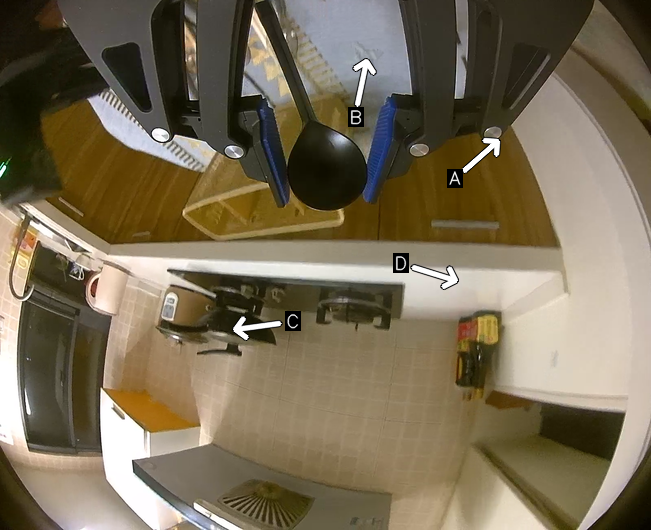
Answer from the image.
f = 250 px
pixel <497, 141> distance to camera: 486 mm
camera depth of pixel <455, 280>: 443 mm
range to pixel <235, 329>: 732 mm
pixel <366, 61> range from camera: 204 mm
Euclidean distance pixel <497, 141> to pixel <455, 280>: 403 mm
